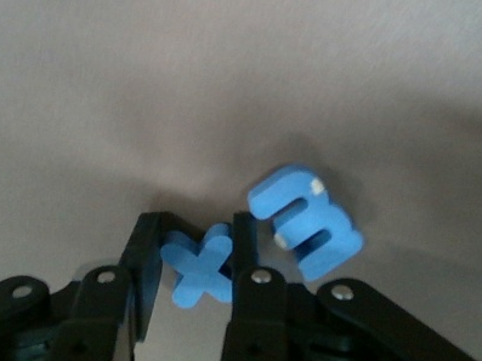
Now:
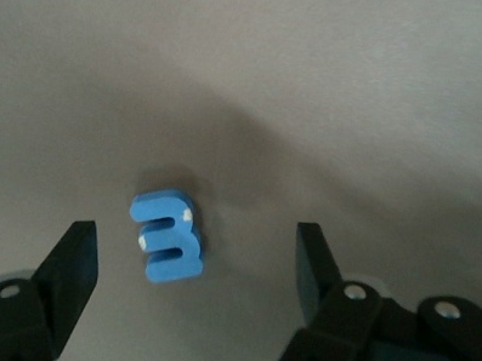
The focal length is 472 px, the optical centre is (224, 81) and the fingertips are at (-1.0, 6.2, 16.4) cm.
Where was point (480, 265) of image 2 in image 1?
out of view
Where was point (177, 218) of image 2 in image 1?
[308, 195]
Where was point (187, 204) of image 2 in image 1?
[312, 173]
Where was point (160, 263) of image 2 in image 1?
[311, 256]
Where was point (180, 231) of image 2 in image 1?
[317, 209]
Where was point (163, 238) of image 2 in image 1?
[301, 225]
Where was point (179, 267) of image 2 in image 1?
[334, 250]
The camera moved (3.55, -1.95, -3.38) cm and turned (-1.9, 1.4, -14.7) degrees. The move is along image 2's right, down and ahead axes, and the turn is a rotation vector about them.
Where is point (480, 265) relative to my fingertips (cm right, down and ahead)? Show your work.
In image 1: out of view, so can't triangulate
Depth ≈ 20.0 cm
Right of the camera = (x - centre x) × depth / focal length = (480 - 224) × 20.0 / 472 = 10.8 cm
Down from the camera = (y - centre y) × depth / focal length = (265 - 81) × 20.0 / 472 = 7.8 cm
From the fingertips = (right, down, depth) - fingertips = (10.8, 7.8, 20.0) - (-1.0, 6.2, 16.4) = (11.8, 1.6, 3.6) cm
Would closing now pinch that exact spot? no
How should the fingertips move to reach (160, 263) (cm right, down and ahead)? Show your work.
In image 1: (311, 256)
Lens distortion: small
Corrected for the turn = (311, 256) rotated by (1.9, -1.4, 14.7) degrees = (254, 253)
Parallax in x = 254 - 160 = 94 px
Pixels from centre = 254 - 224 = 30 px
Depth = (focal length × move right - pixels from centre × move ahead) / parallax = (472 × 3.55 - 30 × (-3.38)) / 94 = (1675.6 - (-101.4)) / 94 = 1777 / 94 = 18.9 cm
Right of the camera = (x - centre x) × depth / focal length = (160 - 224) × 18.9 / 472 = -2.6 cm
Down from the camera = (y - centre y) × depth / focal length = (263 - 81) × 18.9 / 472 = 7.3 cm
From the fingertips = (right, down, depth) - fingertips = (-2.6, 7.3, 18.9) - (-1.0, 6.2, 16.4) = (-1.6, 1.1, 2.5) cm
Would closing now pinch that exact spot? no
